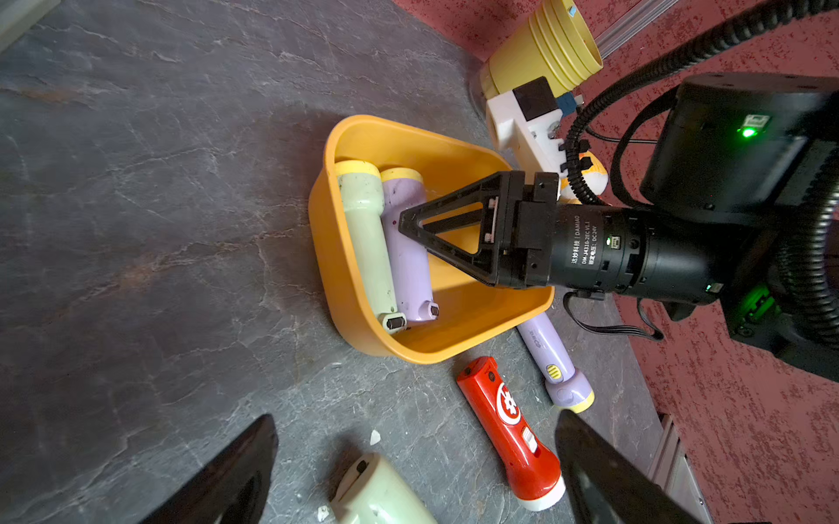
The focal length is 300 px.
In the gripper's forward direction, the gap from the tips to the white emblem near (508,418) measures 0.10 metres.
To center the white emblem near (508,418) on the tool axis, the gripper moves 0.08 metres to the right and 0.14 metres down.
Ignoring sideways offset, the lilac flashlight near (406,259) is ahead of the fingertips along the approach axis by 0.14 metres.
